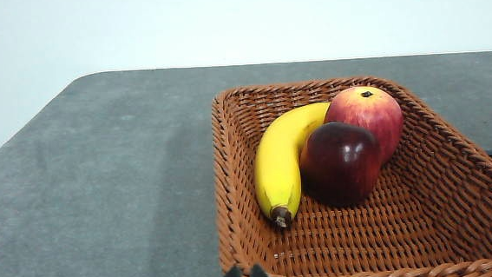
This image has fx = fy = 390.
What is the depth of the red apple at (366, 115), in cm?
33.9
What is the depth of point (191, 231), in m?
0.32
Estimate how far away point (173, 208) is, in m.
0.35
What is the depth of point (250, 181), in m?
0.33
